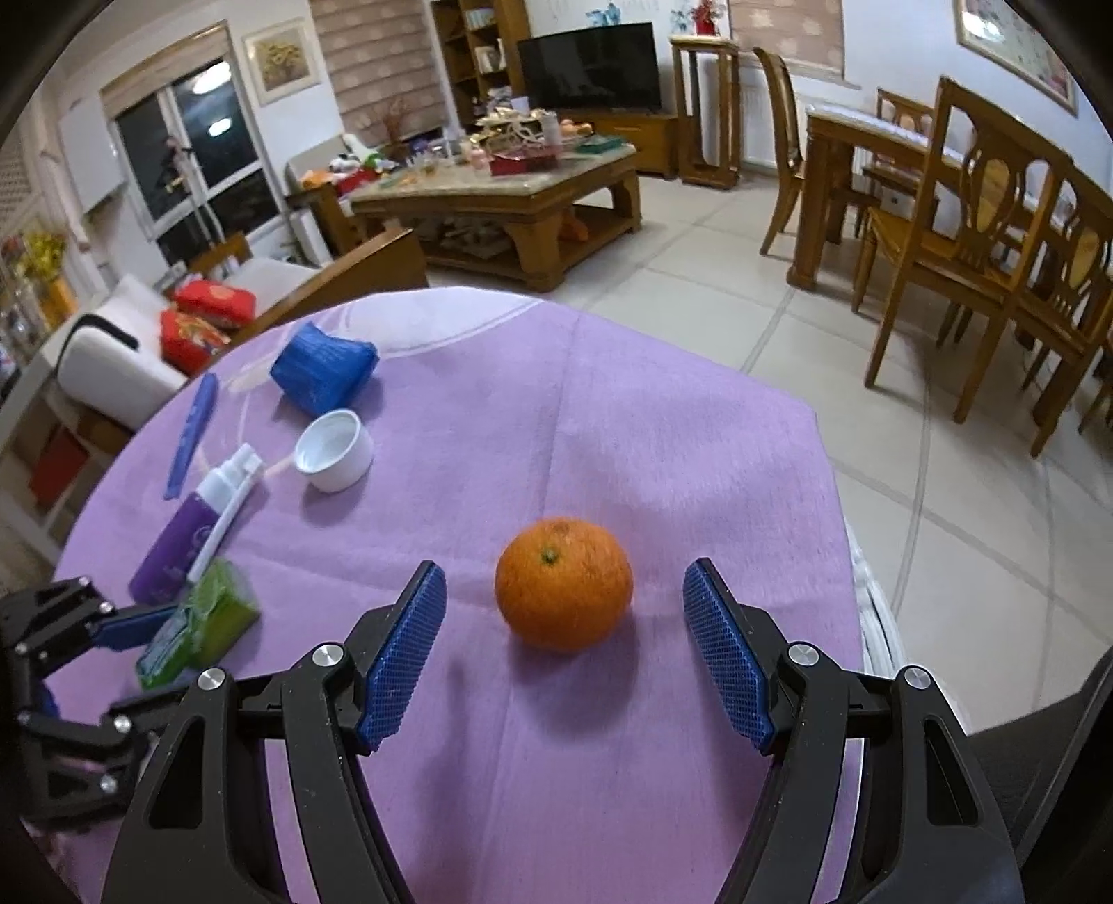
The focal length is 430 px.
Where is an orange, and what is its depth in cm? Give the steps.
Location: (563, 583)
Edges: (495, 576), (633, 593)
Span in the image = √((633 - 495)² + (593 - 576)²) = 139 px
True span ≈ 3.8 cm
Depth = focal length × true span / span in the image = 430 × 3.8 / 139 = 11.8 cm
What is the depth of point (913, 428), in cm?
100.5
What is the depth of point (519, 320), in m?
0.21
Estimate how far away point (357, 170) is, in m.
2.36
